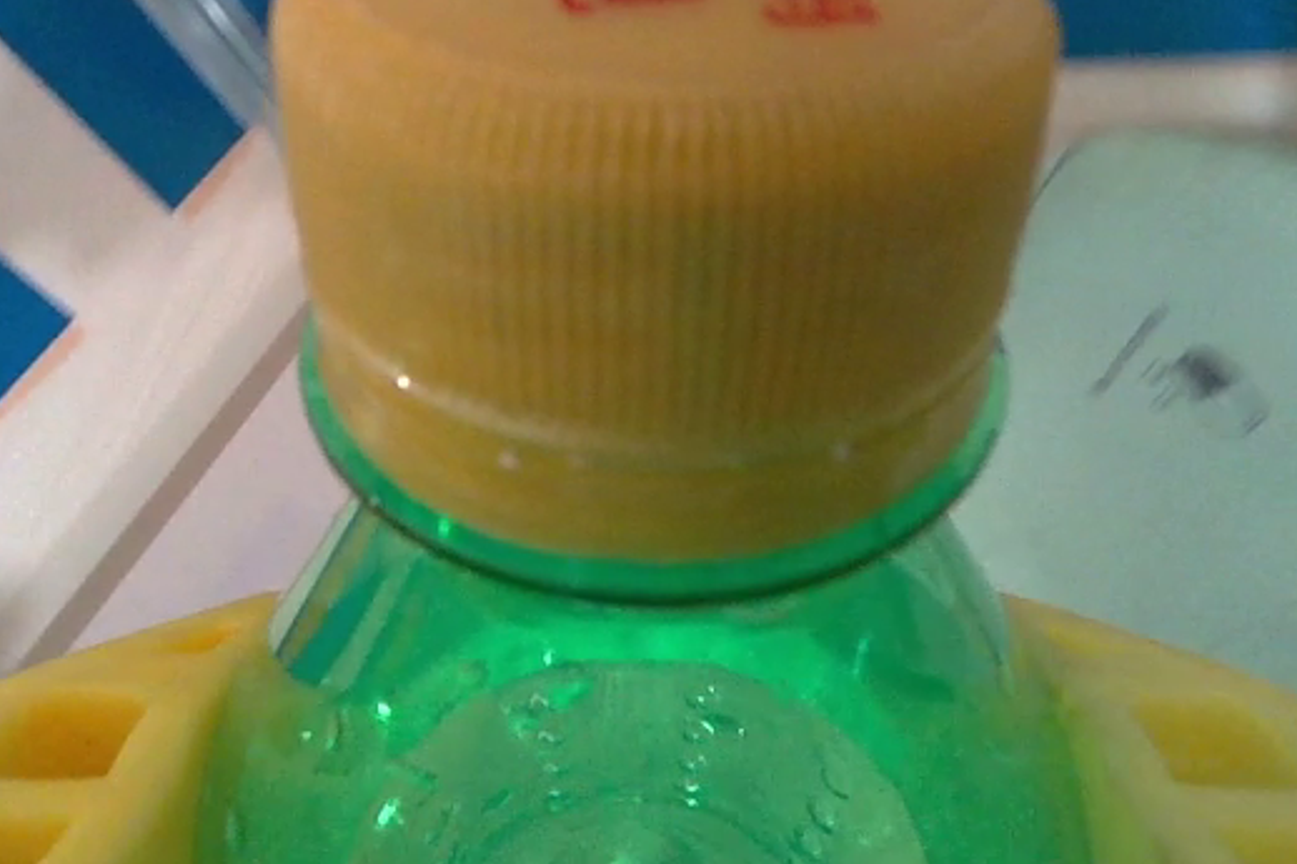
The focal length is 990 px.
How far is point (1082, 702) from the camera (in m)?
0.071
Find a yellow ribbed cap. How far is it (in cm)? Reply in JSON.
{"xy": [664, 149], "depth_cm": 5.3}
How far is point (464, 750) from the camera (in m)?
0.070
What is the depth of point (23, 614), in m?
0.717
